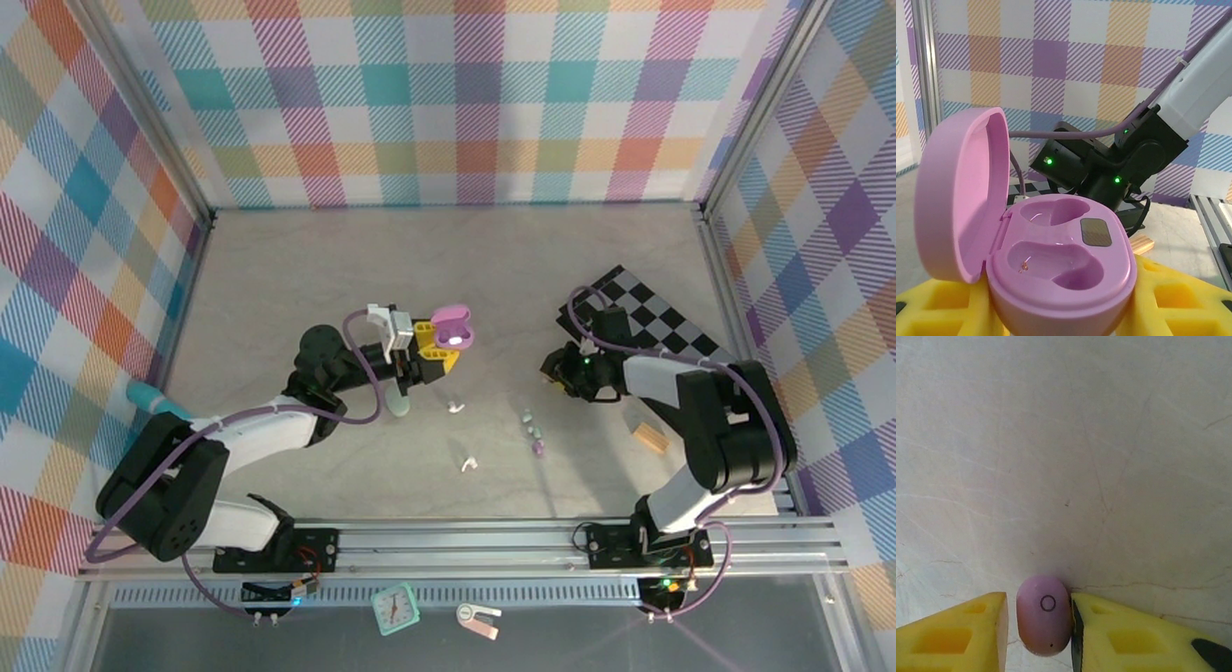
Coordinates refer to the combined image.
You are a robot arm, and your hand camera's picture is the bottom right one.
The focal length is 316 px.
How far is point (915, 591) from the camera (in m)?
0.164
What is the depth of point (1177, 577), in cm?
7.0
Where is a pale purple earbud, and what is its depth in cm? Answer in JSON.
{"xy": [1044, 613], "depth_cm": 8.4}
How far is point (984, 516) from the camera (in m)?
0.107
